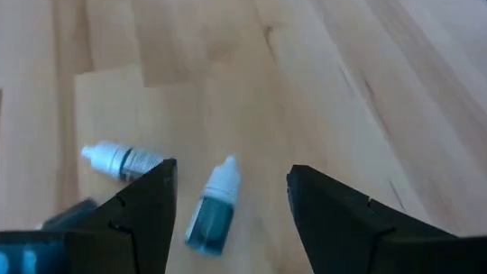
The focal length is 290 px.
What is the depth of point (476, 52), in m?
0.205
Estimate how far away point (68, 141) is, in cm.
16.6
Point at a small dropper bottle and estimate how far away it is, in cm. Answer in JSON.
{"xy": [207, 232], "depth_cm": 13.5}
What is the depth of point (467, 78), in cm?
19.5
